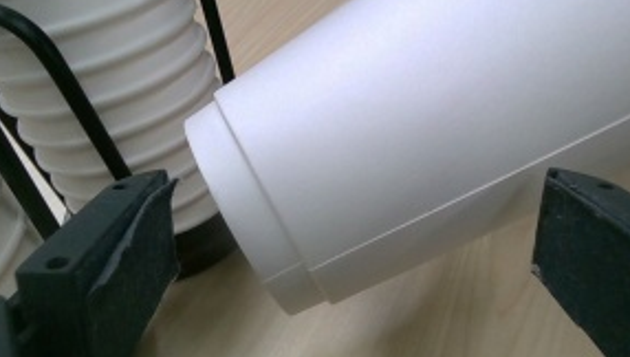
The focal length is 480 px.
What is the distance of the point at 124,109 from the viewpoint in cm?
17.6

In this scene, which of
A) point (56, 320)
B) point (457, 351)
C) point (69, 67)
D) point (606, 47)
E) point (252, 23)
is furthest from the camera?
point (252, 23)

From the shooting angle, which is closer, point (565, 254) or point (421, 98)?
point (565, 254)

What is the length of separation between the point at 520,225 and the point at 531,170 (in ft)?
0.368

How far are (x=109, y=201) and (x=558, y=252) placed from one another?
0.076m

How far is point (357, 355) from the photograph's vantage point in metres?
0.179

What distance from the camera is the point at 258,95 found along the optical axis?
4.53 inches

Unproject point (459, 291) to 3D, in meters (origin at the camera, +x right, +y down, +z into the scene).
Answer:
(0.057, 0.045, 0.192)

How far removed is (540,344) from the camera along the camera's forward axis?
0.564 feet

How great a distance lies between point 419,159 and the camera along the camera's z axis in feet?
0.355

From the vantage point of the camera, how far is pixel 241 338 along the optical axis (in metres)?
0.191

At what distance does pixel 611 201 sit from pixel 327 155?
0.184ft

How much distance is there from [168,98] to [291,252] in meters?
0.102

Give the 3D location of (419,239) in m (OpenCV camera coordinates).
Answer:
(0.026, 0.015, 0.118)

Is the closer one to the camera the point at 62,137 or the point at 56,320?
the point at 56,320

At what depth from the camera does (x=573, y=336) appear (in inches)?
6.78

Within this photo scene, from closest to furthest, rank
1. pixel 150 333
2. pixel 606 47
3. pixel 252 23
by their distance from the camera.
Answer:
pixel 606 47, pixel 150 333, pixel 252 23

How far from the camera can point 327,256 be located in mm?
114

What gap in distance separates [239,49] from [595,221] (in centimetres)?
36.2

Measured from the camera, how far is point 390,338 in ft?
0.597

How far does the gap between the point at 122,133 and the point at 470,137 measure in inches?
5.03

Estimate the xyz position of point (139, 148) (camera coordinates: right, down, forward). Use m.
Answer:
(-0.068, -0.012, 0.185)

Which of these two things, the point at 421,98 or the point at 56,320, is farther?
the point at 421,98
